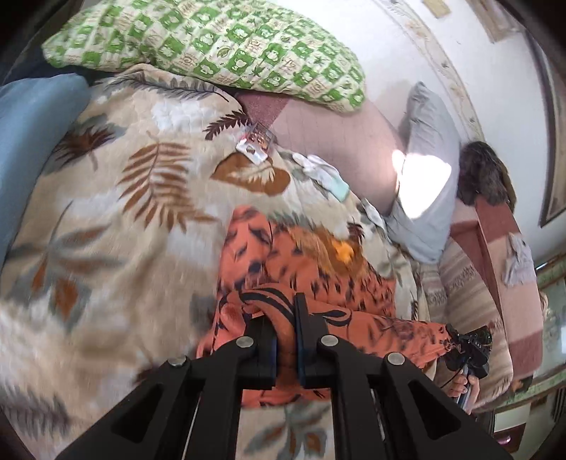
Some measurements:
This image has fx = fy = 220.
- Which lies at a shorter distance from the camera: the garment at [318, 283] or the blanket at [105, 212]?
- the blanket
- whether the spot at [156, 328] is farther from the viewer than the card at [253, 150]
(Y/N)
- N
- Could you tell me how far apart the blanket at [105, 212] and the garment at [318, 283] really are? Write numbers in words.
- thirteen inches
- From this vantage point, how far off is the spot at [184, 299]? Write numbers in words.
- nine inches
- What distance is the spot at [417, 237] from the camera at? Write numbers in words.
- twenty-two inches
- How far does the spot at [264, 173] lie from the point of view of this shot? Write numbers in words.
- fifteen inches
